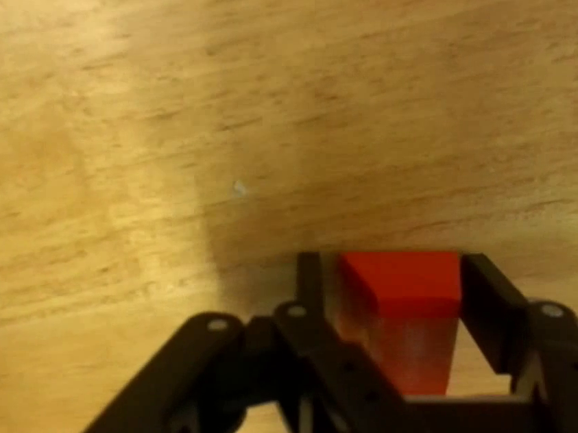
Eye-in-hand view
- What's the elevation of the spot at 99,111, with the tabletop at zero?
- Its height is 0.0 centimeters.
